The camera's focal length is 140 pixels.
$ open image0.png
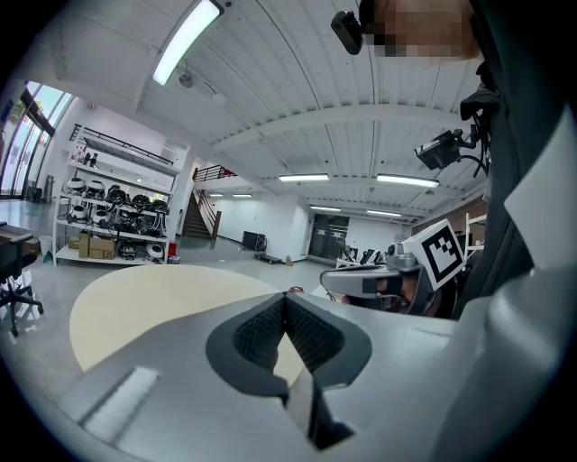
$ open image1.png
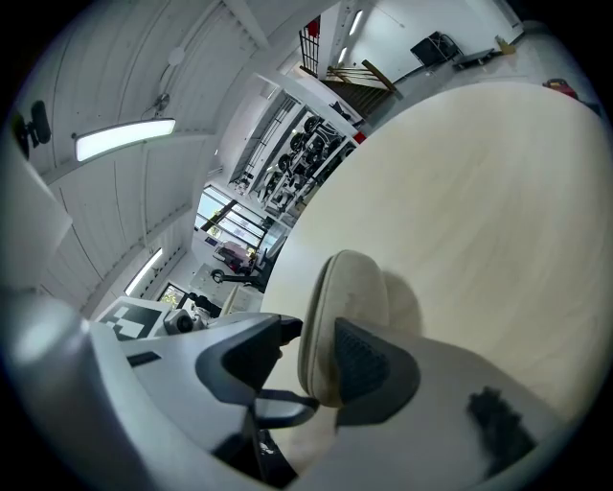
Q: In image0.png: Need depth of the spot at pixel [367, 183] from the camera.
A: 304 cm
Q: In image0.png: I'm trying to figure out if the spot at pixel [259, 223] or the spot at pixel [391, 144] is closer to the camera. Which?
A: the spot at pixel [391, 144]
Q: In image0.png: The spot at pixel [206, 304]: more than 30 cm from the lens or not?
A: yes
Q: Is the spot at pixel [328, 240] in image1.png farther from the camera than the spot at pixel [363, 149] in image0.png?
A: no
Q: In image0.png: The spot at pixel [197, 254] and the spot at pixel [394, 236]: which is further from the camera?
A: the spot at pixel [394, 236]
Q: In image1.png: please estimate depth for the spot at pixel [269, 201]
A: 254 cm
